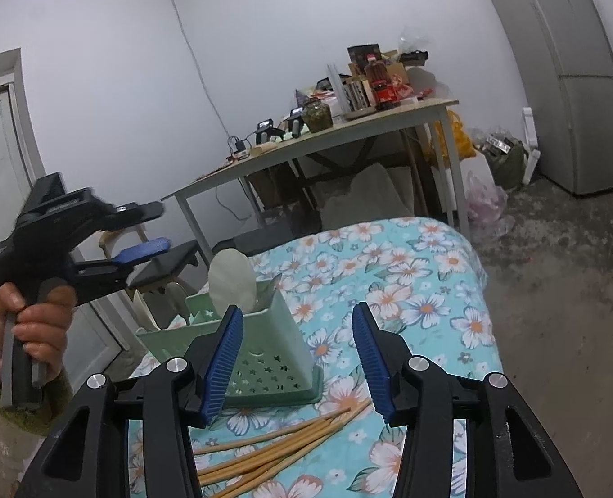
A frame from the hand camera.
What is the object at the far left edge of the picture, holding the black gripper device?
It is a person's hand.
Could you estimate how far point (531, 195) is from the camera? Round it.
Somewhere near 1.3 meters.
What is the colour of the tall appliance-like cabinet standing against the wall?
The tall cabinet is grey.
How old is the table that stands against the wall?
The age of the table cannot be determined from the photo.
